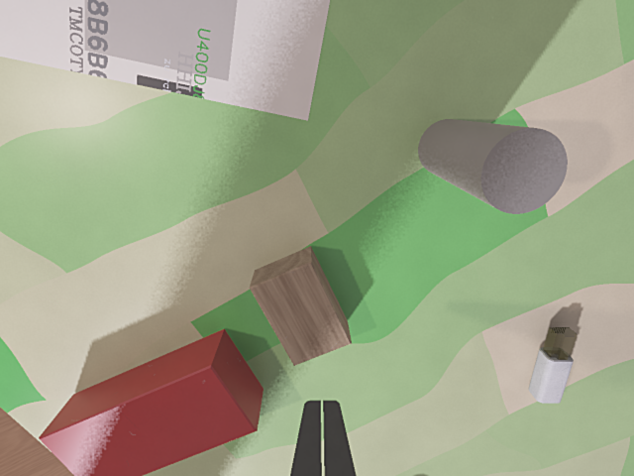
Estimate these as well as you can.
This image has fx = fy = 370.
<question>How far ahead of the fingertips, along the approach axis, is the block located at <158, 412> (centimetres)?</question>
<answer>Approximately 5.2 centimetres</answer>
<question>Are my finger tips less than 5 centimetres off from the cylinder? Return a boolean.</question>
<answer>False</answer>
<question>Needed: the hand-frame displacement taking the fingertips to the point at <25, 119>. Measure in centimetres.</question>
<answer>13.0 centimetres to the left, 8.0 centimetres up, 8.2 centimetres forward</answer>
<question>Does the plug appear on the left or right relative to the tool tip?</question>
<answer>Right</answer>
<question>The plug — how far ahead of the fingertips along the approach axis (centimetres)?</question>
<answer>Approximately 7.6 centimetres</answer>
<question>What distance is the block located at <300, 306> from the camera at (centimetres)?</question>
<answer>Approximately 17.5 centimetres</answer>
